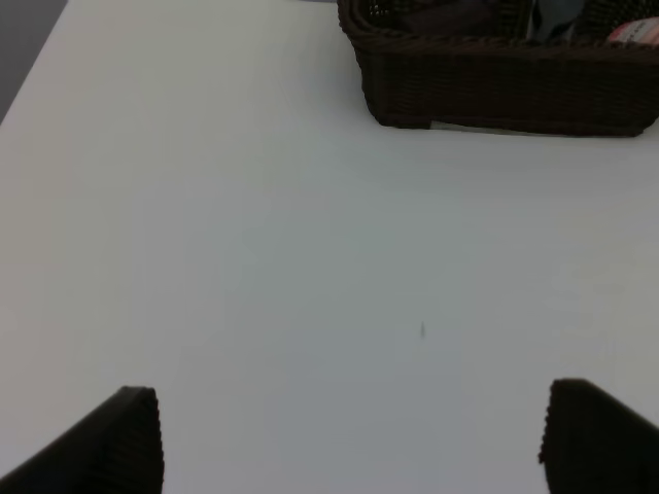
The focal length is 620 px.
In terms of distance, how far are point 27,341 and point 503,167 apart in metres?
0.375

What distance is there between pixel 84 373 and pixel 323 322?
154 mm

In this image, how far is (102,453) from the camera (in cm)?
9.5

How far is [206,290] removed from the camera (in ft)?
1.417

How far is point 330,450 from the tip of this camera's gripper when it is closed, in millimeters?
263

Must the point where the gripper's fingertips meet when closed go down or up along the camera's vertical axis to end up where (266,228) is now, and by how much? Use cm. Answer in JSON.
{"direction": "up", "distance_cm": 4.7}

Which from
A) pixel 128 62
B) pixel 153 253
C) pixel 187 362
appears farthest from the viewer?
pixel 128 62

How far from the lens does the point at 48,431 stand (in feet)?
1.215

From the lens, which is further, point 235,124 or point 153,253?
point 235,124

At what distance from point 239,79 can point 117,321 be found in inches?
9.99

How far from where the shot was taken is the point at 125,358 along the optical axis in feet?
1.311

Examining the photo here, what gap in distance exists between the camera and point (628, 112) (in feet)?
1.629

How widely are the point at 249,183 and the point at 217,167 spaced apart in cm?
3.1

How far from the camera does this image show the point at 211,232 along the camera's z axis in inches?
18.18

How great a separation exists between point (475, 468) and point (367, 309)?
0.122 metres

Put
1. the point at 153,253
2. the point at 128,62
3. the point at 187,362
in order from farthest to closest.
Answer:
the point at 128,62 > the point at 153,253 > the point at 187,362

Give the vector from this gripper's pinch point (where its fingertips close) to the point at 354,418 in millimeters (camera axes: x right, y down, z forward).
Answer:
(9, 73, 261)

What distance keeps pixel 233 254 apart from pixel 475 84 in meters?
0.224

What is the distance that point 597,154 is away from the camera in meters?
0.528

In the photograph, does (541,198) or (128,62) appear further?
(128,62)

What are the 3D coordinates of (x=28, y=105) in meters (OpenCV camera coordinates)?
(-0.256, -0.122, 0.527)

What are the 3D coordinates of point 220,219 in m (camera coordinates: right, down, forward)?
(-0.085, -0.024, 0.468)

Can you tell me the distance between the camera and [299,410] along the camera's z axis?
38.6 centimetres

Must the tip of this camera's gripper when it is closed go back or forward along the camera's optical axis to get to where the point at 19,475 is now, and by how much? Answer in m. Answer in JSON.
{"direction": "back", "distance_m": 0.036}

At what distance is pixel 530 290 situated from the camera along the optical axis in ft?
1.467

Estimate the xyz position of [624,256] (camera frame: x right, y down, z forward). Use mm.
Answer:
(216, 4, 470)

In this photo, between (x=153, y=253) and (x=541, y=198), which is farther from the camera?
(x=541, y=198)
